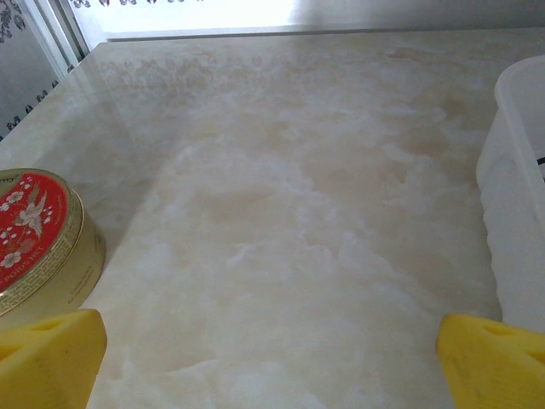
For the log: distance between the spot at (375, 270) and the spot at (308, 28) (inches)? 13.0 in or so.
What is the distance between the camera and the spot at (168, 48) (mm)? Close to 390 mm.
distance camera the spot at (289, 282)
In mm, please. About 176 mm from the camera.
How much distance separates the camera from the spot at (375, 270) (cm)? Approximately 17.7 cm.
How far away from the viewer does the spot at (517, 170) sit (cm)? Looks like 14.5 cm.
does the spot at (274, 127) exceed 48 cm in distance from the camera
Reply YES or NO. NO
